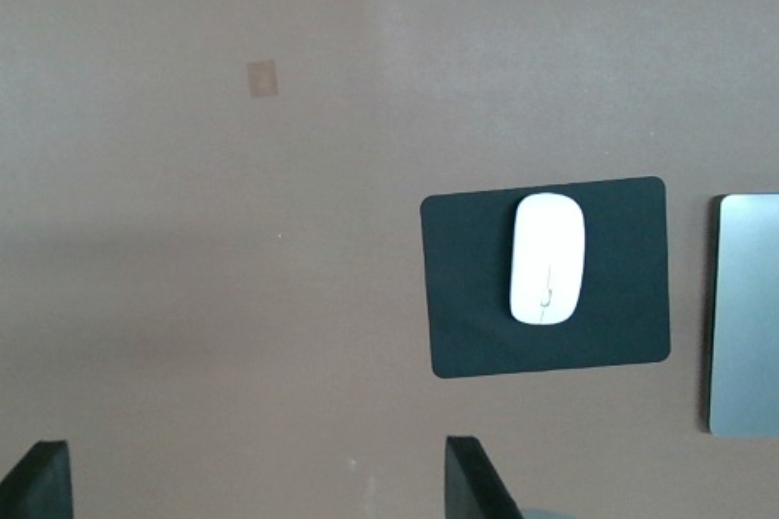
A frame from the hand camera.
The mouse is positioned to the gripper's right.
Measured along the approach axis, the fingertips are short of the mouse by 36.5 centimetres.
